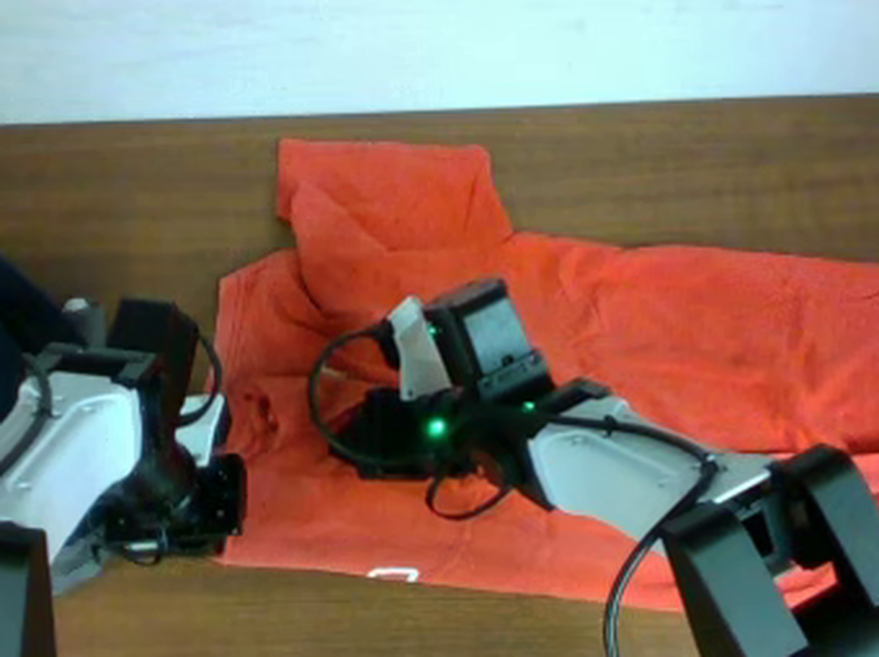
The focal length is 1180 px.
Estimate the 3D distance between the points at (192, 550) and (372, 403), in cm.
17.0
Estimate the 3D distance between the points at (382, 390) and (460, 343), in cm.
8.8
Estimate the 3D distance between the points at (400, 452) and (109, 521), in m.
0.218
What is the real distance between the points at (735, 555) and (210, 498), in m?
0.435
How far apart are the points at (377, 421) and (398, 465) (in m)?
0.037
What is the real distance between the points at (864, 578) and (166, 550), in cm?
49.6
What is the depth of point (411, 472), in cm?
86.3
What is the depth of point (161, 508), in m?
0.805
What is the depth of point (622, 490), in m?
0.629
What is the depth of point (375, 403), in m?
0.844
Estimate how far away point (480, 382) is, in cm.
76.6
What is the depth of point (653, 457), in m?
0.614
